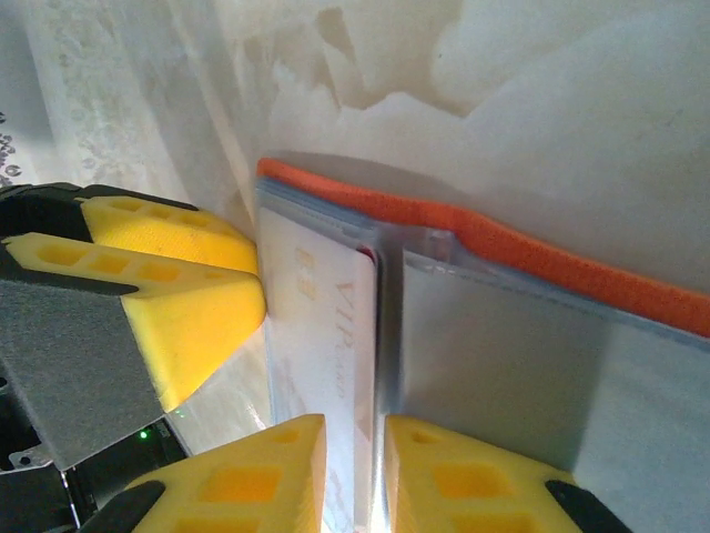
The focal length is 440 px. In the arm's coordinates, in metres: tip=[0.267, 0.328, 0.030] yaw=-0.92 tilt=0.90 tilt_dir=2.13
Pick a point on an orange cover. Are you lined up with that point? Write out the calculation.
Orange cover: at (679, 308)
Where the gripper would land if it went straight down: (371, 428)
Error right in the image ≈ 0.044 m
Error up in the image ≈ 0.043 m
Image right, in the arm's axes = (cos(yaw), sin(yaw)) = (cos(-0.92), sin(-0.92)) = (0.606, -0.796)
Image up, in the arm's axes = (-sin(yaw), cos(yaw)) = (0.796, 0.606)
Move = error right × image right + error up × image up = 0.044 × (0.606, -0.796) + 0.043 × (0.796, 0.606) = (0.061, -0.009) m
Target = tip + move = (0.267, 0.328) + (0.061, -0.009) = (0.328, 0.319) m
Length of the move = √(0.061² + (-0.009)²) = 0.062 m
Lined up (within 0.02 m)? 0.062 ≥ 0.02, so no
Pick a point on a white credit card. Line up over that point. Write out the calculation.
White credit card: at (318, 282)
Where the gripper would land if it went straight down: (371, 428)
Error right in the image ≈ -0.022 m
Error up in the image ≈ 0.028 m
Image right, in the arm's axes = (cos(yaw), sin(yaw)) = (cos(-0.92), sin(-0.92)) = (0.606, -0.796)
Image up, in the arm's axes = (-sin(yaw), cos(yaw)) = (0.796, 0.606)
Move = error right × image right + error up × image up = -0.022 × (0.606, -0.796) + 0.028 × (0.796, 0.606) = (0.009, 0.034) m
Target = tip + move = (0.267, 0.328) + (0.009, 0.034) = (0.276, 0.362) m
Length of the move = √(0.009² + 0.034²) = 0.035 m
Already lined up (within 0.02 m)? 0.035 ≥ 0.02, so no
